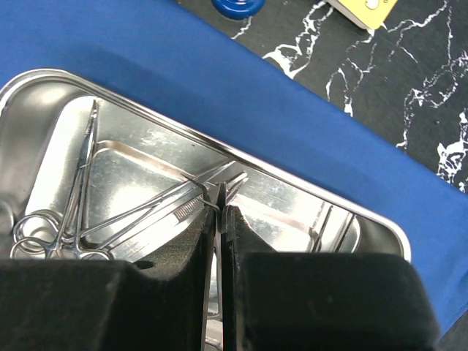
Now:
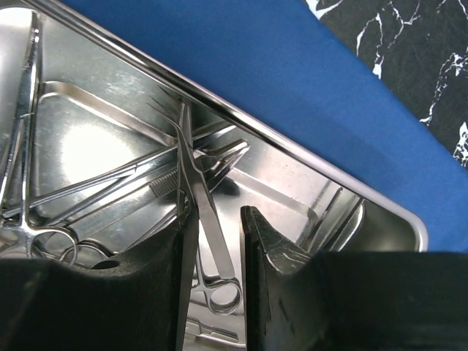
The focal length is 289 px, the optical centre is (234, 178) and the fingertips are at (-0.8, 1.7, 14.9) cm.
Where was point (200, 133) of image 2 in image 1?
[208, 169]
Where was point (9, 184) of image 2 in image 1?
[71, 215]
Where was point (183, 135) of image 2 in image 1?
[196, 171]
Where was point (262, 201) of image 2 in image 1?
[266, 222]
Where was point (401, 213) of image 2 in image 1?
[383, 222]
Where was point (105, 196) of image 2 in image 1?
[139, 223]
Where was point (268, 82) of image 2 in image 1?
[257, 125]
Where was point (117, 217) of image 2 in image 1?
[148, 241]
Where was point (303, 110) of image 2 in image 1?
[290, 144]
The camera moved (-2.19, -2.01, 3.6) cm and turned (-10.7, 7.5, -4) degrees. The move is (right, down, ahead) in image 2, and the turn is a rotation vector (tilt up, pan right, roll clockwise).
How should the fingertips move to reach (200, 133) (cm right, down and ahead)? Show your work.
Same point in image 1: (208, 169)
Lens distortion: small
Without the rotation = (208, 169) rotated by (10.7, -7.5, 4) degrees = (171, 110)
Parallax in x = 171 − 200 = -29 px
Pixels from centre = 171 − 234 = -63 px
Depth = (focal length × move right − pixels from centre × move ahead) ÷ parallax = (289 × (-2.19) − (-63) × 3.6) ÷ (-29) = (-632.91 − (-226.8)) ÷ (-29) = -406.11 ÷ (-29) = 14.0 cm
Right of the camera = (x − centre x) × depth ÷ focal length = (200 − 234) × 14.0 ÷ 289 = -1.6 cm
Down from the camera = (y − centre y) × depth ÷ focal length = (133 − 178) × 14.0 ÷ 289 = -2.2 cm
Offset = (right, down, depth) − fingertips = (-1.6, -2.2, 14.0) − (-0.8, 1.7, 14.9) = (-0.8, -3.9, -0.9) cm
Is that point where the fingertips would close? no
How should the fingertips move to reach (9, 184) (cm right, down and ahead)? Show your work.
Same point in image 1: (71, 215)
Lens distortion: small
Without the rotation = (71, 215) rotated by (10.7, -7.5, 4) degrees = (17, 148)
Parallax in y = 148 − 184 = -36 px
Pixels from centre = 148 − 178 = -30 px
Depth = (focal length × move down − pixels from centre × move ahead) ÷ parallax = (289 × (-2.01) − (-30) × 3.6) ÷ (-36) = (-580.89 − (-108)) ÷ (-36) = -472.89 ÷ (-36) = 13.1 cm
Right of the camera ≈ -10.4 cm
Down from the camera ≈ 0.3 cm
Offset = (right, down, depth) − fingertips = (-10.4, 0.3, 13.1) − (-0.8, 1.7, 14.9) = (-9.6, -1.4, -1.8) cm
Is that point where the fingertips would close? no
